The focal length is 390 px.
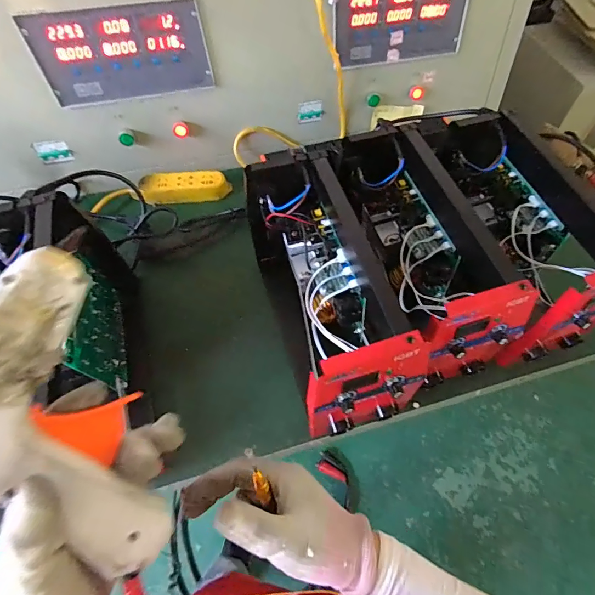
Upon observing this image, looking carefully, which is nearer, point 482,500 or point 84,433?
point 84,433

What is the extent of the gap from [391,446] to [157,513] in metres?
1.48

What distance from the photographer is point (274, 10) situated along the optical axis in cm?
67.4

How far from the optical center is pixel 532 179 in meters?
0.67

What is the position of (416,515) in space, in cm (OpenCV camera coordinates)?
(41.3, 74.6, 129.9)

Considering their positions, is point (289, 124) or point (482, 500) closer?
point (289, 124)

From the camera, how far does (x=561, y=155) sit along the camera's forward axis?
3.454ft

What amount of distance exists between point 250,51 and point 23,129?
1.551ft

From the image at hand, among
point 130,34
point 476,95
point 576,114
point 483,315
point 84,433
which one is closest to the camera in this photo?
point 84,433

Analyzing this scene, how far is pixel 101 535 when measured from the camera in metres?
0.24

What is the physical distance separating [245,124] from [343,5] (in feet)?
0.92

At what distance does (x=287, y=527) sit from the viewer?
0.27 metres

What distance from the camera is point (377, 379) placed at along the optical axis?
433 millimetres

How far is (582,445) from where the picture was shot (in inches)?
50.69

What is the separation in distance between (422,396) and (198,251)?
49.8cm

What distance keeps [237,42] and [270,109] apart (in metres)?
0.13

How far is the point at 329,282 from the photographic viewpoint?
53.8 centimetres

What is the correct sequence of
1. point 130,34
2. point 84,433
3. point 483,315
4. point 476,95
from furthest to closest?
1. point 476,95
2. point 130,34
3. point 483,315
4. point 84,433

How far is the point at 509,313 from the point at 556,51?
1.68 metres

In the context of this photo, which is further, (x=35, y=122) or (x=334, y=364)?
(x=35, y=122)

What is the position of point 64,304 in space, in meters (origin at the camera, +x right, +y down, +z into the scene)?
(-0.138, 0.004, 0.244)

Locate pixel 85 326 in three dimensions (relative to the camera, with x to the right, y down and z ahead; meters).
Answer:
(-0.284, 0.039, 0.550)

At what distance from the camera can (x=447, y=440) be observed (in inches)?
53.29
